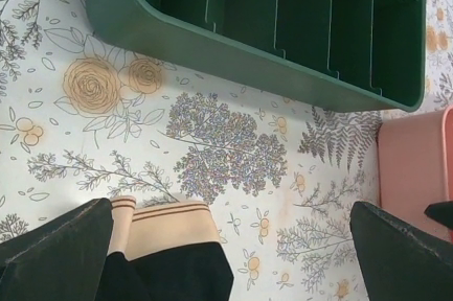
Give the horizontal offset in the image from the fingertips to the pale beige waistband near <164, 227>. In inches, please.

1.9 to the left

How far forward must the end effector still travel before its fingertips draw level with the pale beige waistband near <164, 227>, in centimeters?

6.4

